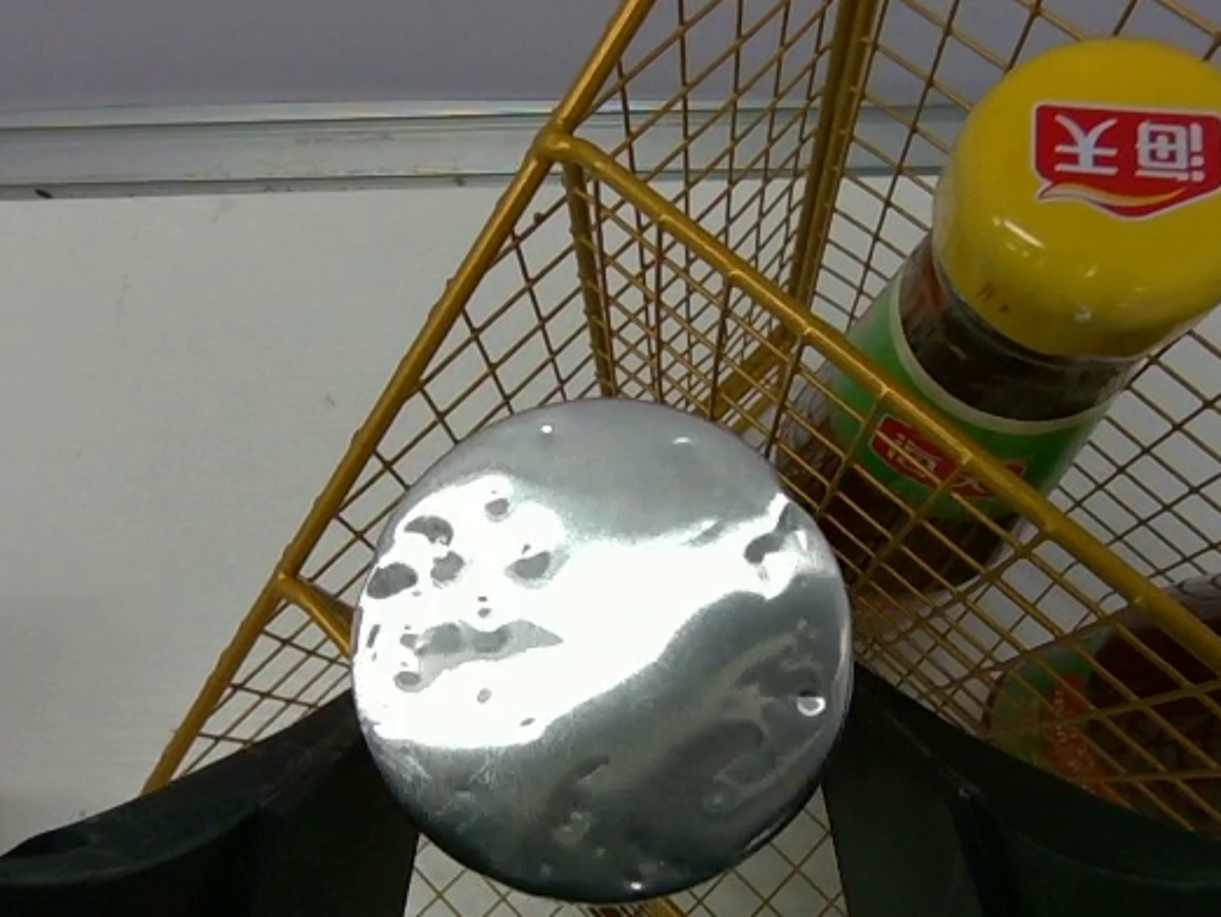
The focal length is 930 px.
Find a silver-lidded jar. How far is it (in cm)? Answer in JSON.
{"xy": [602, 621], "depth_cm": 10.2}
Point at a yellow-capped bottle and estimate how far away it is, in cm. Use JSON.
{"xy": [1051, 293], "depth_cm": 9.4}
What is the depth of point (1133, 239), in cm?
9.1
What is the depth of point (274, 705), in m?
0.316
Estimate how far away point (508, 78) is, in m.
0.366
